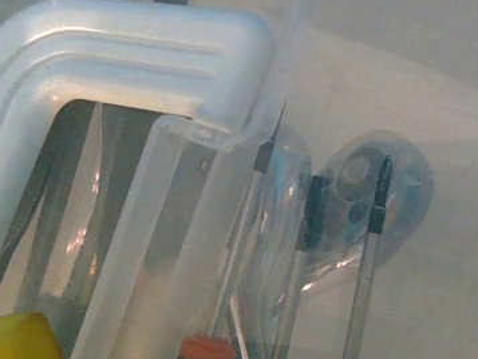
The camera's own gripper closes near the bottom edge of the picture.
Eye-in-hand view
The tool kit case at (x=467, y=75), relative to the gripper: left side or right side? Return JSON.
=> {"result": "right"}
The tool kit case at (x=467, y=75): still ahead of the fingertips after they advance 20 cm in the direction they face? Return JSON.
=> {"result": false}
